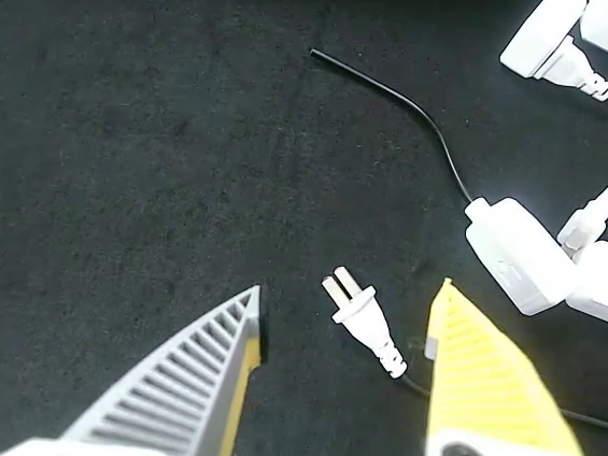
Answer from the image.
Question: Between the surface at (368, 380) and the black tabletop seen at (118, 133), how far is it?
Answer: About 17.6 cm.

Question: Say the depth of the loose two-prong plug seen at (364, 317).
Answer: About 22.0 cm.

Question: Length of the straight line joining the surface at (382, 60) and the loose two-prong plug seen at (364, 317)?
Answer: About 14.9 cm.

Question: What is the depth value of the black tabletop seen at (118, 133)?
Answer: About 25.5 cm.

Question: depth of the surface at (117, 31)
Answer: About 27.7 cm.

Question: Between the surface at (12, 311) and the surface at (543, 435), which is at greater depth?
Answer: The surface at (12, 311).

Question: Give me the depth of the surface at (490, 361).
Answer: About 10.6 cm.

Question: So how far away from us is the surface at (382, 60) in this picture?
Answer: About 28.0 cm.

